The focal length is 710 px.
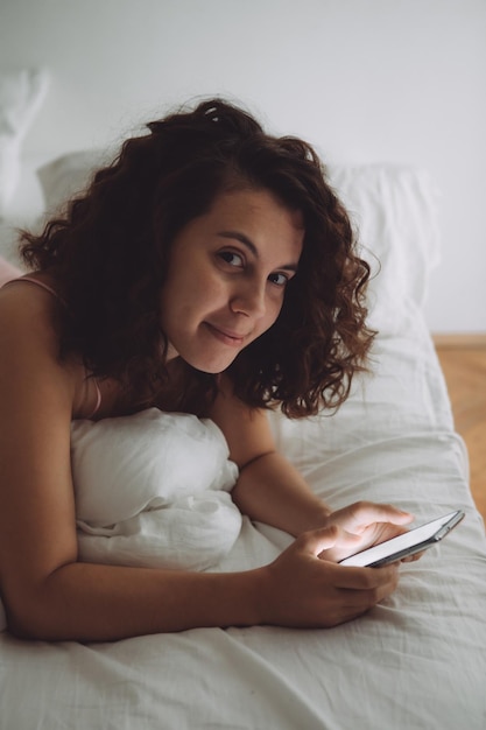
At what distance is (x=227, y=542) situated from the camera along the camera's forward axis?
905 mm

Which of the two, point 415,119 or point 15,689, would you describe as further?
point 415,119

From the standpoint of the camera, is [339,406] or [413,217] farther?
[413,217]

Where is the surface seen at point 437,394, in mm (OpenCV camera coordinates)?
(371, 57, 1354)

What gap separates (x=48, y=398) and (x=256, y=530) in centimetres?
37

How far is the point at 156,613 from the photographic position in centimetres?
79

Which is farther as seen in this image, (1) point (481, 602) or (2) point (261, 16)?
(2) point (261, 16)

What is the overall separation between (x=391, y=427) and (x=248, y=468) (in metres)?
0.29

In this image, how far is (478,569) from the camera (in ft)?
2.95

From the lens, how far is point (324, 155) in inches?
72.7

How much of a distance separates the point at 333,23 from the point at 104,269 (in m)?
1.29

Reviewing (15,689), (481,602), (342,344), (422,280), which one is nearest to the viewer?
(15,689)

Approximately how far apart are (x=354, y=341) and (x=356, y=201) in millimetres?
684

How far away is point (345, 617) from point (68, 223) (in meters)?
0.65

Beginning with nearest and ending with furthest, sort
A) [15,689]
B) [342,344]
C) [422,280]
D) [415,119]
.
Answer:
1. [15,689]
2. [342,344]
3. [422,280]
4. [415,119]

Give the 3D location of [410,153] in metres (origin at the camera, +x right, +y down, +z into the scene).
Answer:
(0.48, -0.61, 2.05)

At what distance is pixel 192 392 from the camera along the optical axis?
1104 mm

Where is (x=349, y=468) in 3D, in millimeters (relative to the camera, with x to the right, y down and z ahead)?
(170, 165, 1135)

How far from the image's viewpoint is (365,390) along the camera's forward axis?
132 centimetres

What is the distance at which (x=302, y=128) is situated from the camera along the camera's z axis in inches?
77.0

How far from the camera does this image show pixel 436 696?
2.28ft

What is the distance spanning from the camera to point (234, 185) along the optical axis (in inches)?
33.4

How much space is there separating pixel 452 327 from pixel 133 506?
5.81 ft
